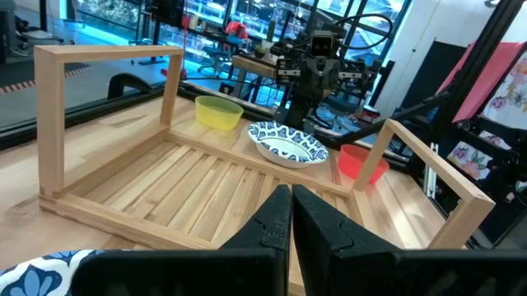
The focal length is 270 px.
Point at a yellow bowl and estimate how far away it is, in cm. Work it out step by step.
Pixel: (218, 112)
Opposite edges: (196, 106), (238, 119)
Span in the image = √((238 - 196)² + (119 - 106)²) = 44 px
Physical span ≈ 10.5 cm
Depth = focal length × physical span / span in the image = 270 × 10.5 / 44 = 64.4 cm
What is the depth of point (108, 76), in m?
3.408
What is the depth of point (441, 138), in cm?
72.2
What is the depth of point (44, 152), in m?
0.256
